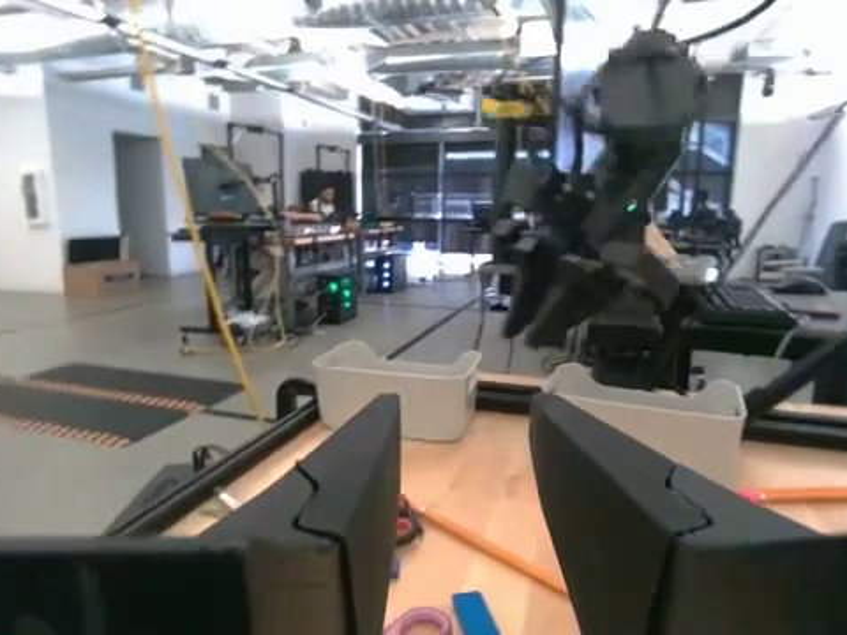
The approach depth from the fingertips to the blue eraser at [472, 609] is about 19.5 centimeters.
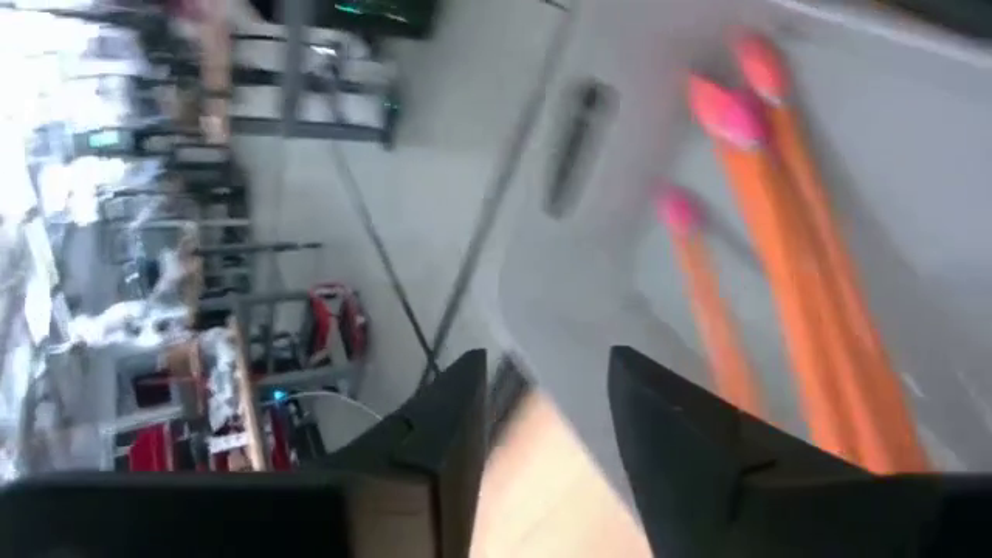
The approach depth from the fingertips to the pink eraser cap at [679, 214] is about 11.3 centimeters.
